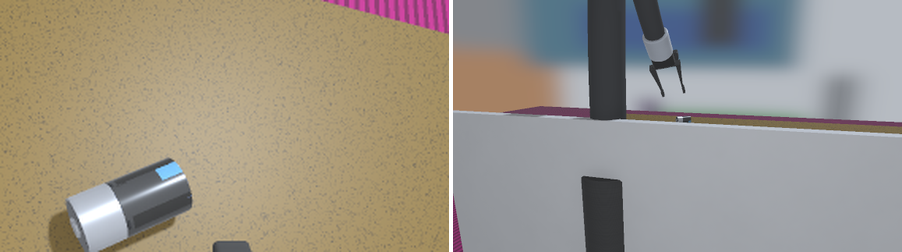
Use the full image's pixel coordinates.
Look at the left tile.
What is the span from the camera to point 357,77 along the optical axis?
0.297 m

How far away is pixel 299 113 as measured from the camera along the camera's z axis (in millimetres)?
272

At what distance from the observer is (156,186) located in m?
0.199

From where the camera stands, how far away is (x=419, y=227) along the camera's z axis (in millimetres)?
271

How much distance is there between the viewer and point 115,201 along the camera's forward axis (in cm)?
19.0

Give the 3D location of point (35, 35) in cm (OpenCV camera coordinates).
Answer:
(-9.7, -4.6, 23.3)

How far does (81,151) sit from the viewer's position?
0.219 meters

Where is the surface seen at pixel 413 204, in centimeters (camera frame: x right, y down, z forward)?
(9.8, 4.3, 27.5)

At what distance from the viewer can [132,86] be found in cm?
24.2

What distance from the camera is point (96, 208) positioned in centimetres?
18.6
